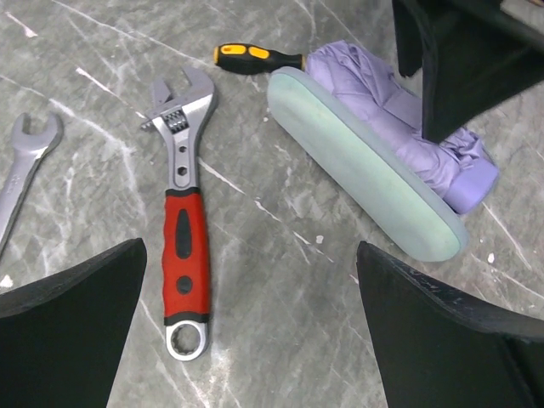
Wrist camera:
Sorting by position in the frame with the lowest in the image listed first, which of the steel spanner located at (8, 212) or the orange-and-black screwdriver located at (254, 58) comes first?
The steel spanner.
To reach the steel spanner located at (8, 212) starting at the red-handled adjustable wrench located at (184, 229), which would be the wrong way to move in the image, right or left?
Right.
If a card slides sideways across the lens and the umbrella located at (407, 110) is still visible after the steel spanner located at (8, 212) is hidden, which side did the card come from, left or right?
Left.
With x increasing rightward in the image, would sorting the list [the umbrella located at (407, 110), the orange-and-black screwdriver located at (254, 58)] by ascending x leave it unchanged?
No.
